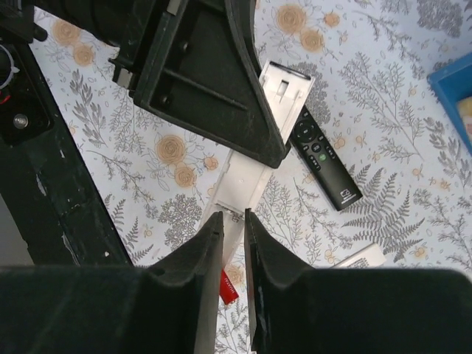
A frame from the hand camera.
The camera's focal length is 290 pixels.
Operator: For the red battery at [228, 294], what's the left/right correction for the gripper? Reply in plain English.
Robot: Roughly 0.3 centimetres left.
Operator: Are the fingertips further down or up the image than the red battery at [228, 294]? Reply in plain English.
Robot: In the image, the fingertips appear further up.
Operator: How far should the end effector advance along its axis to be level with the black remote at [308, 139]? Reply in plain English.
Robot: It's 19.8 centimetres.
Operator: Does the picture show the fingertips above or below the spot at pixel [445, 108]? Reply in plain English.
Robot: In the picture, the fingertips are below the spot at pixel [445, 108].
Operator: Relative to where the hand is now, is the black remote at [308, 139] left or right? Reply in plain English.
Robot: The answer is right.
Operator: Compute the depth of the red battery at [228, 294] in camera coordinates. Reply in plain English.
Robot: Maybe 18.2 centimetres.
